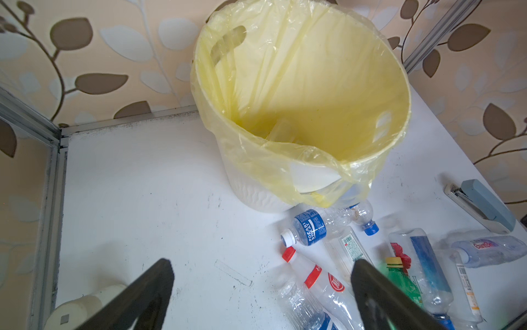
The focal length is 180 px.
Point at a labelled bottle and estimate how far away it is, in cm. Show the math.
Pixel: (335, 298)
Endpoints: (315, 298), (335, 278)
Span in the image = sqrt((335 - 315)**2 + (298 - 278)**2) = 28 px
True span ~ 5.2 cm
Distance = focal length * true span / span in the image = 180 * 5.2 / 28 = 33.4 cm
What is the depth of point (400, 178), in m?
0.516
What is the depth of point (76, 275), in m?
0.349
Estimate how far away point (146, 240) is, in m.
0.385
